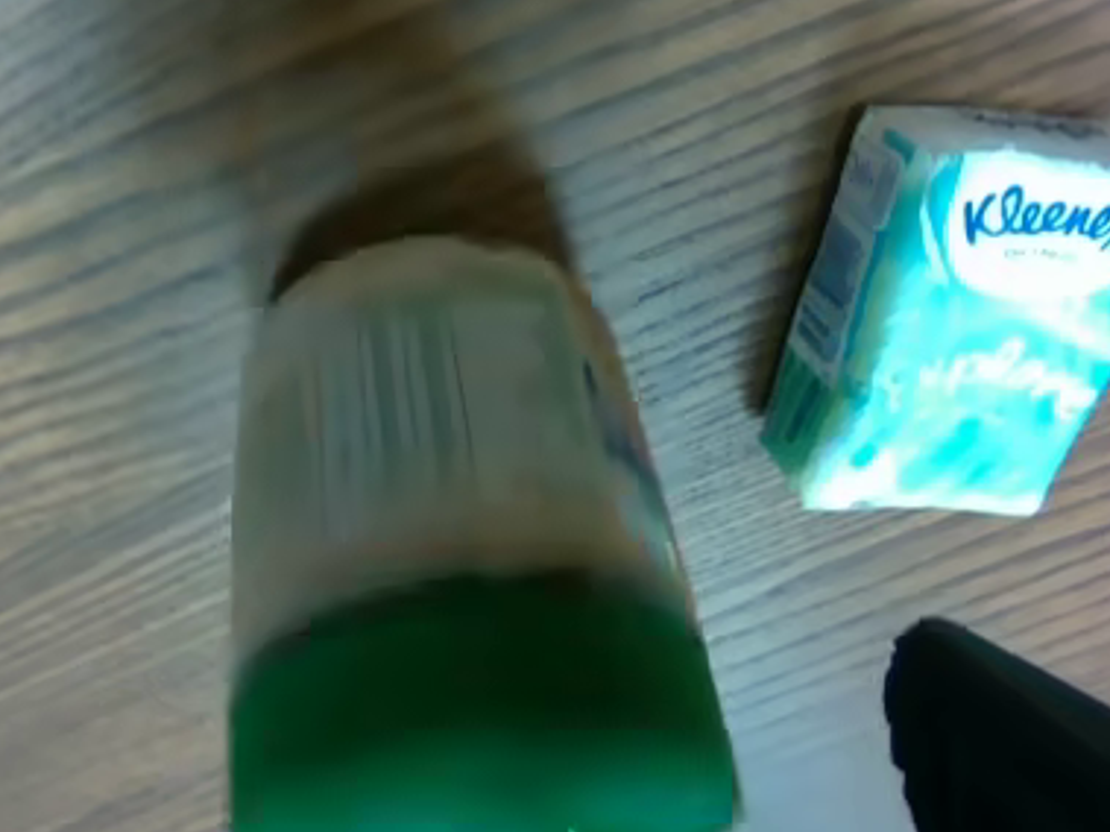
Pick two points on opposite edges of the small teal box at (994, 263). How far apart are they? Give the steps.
Physical size ≈ 7.4 cm
Endpoints: (914, 505), (1043, 118)
Apparent size = sqrt((1043 - 914)^2 + (505 - 118)^2) = 408 px
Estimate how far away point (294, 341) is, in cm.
15.6
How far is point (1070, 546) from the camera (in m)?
0.234
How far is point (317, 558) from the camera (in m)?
0.121
